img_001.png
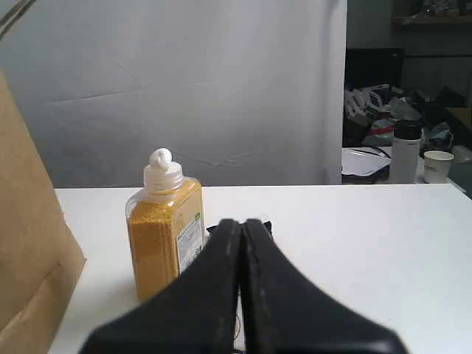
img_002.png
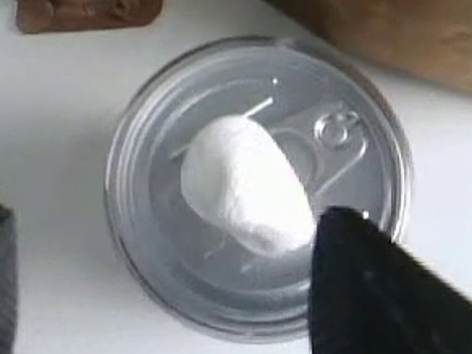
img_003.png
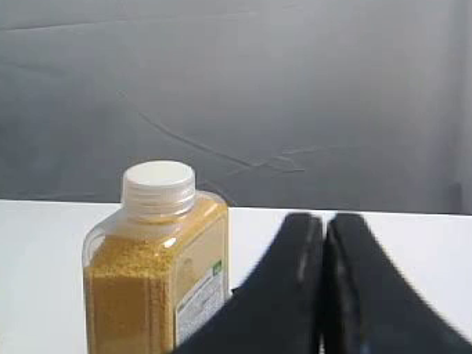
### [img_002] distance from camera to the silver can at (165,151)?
About 0.203m

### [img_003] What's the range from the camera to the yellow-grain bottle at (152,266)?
About 0.383m

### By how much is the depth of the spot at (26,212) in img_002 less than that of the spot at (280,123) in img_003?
0.675m

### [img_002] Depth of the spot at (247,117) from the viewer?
About 0.207m

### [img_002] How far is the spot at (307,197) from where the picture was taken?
About 0.202m

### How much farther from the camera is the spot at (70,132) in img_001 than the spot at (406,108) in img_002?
0.672m

